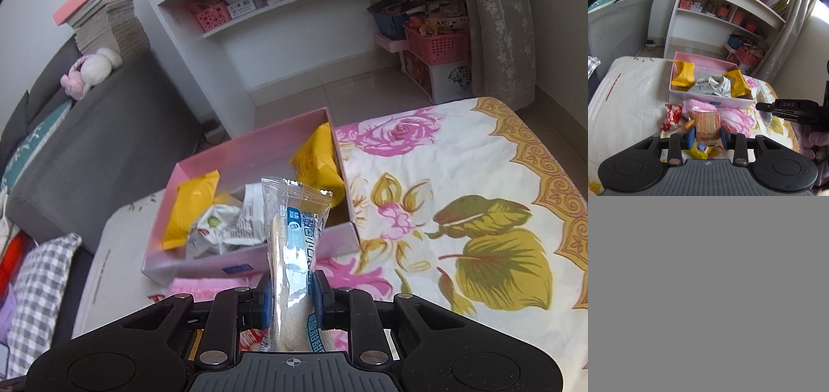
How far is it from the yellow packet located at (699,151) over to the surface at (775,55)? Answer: roughly 93.2 cm
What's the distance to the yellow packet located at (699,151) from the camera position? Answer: The camera is 20.3 cm from the yellow packet located at (699,151).
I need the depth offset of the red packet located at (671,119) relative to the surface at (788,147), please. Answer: Looks like -10.0 cm.
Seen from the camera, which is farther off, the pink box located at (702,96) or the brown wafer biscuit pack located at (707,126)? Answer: That would be the pink box.
